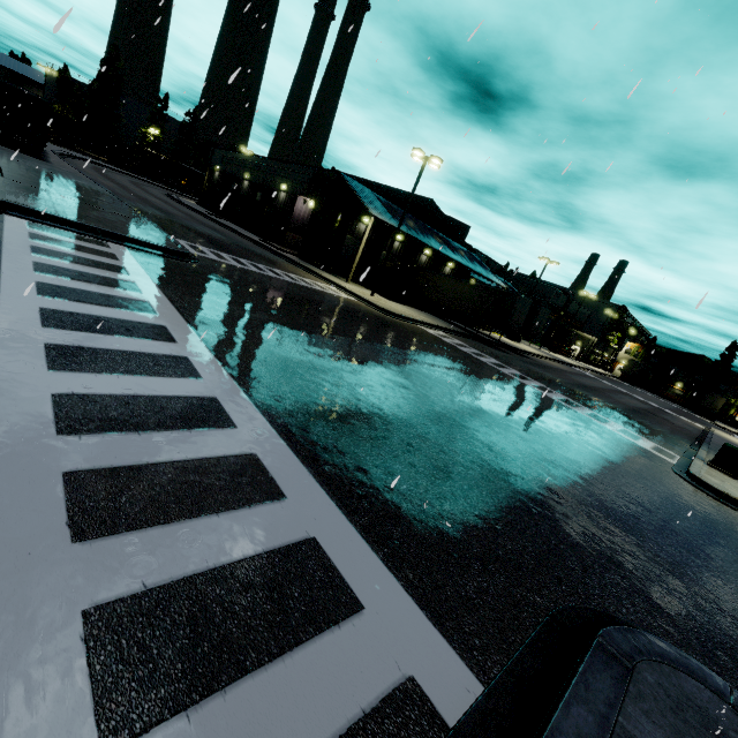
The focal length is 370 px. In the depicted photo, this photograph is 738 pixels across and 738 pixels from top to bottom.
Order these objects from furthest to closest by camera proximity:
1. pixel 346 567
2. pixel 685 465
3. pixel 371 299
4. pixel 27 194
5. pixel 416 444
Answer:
1. pixel 371 299
2. pixel 685 465
3. pixel 27 194
4. pixel 416 444
5. pixel 346 567

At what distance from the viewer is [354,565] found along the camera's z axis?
3578 mm

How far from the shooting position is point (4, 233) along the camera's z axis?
28.4 feet

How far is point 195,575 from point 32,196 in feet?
52.1

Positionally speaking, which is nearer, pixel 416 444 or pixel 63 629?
pixel 63 629

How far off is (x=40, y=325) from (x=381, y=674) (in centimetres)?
633

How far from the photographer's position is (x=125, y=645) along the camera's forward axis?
7.52 feet

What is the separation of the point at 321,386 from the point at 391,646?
506 centimetres

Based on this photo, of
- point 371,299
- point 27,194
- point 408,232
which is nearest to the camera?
point 27,194

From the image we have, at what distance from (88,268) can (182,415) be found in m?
6.53

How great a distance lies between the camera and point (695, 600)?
216 inches

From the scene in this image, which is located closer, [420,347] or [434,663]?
[434,663]

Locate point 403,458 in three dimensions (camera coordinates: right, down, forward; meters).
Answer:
(0.56, 1.46, 6.03)

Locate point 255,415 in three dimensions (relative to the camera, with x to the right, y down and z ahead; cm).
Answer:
(-168, 69, 546)

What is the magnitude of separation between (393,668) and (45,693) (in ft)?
7.09

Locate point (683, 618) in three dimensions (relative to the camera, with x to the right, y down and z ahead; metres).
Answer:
(4.19, 3.33, 4.92)

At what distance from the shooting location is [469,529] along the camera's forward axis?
4.89 meters

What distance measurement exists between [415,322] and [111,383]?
68.4 ft

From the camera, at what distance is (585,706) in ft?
9.20

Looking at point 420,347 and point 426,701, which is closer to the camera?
point 426,701

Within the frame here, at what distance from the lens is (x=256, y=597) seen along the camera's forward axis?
2.90 metres

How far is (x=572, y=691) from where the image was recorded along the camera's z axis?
2883 millimetres

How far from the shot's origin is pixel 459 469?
21.2 ft
